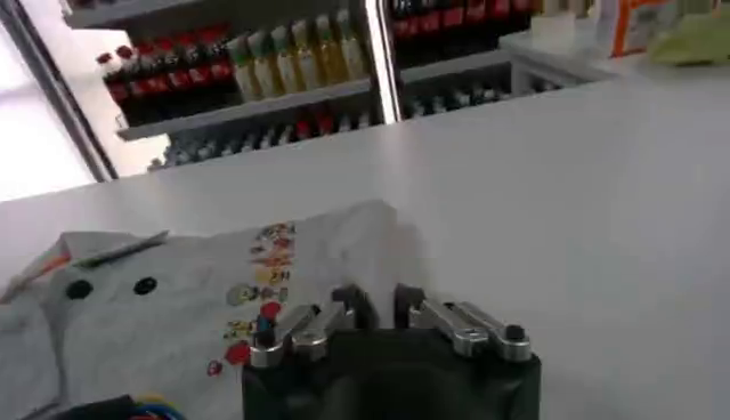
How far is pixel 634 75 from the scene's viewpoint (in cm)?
53.2

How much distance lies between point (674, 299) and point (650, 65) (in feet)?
1.72

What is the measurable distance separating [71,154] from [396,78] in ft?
6.36

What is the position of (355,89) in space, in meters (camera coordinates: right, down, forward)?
(-0.045, -0.413, 1.224)

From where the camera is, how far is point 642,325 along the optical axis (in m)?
0.19

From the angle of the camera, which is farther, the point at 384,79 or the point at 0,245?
the point at 384,79

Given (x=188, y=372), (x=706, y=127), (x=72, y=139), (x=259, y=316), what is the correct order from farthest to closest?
(x=72, y=139), (x=706, y=127), (x=259, y=316), (x=188, y=372)

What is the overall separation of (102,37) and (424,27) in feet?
5.09

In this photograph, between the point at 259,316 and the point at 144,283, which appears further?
the point at 144,283

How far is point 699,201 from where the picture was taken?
0.26m

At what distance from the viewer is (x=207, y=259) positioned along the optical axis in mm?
313

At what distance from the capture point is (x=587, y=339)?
0.19 metres

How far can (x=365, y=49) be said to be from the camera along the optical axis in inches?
47.36

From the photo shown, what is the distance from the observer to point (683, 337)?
17.8 cm

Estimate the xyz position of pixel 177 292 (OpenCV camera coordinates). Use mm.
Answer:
(-142, 56, 278)

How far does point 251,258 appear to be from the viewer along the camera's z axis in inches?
11.90

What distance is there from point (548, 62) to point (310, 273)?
0.73 meters

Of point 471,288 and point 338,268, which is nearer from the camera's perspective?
point 471,288

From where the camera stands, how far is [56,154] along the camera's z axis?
204.6cm

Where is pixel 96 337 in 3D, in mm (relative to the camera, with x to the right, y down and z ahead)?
(-184, 81, 252)

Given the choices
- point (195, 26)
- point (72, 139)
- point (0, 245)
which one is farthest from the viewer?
point (72, 139)

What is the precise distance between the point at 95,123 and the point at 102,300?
2.12 metres

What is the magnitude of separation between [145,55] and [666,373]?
1494 millimetres
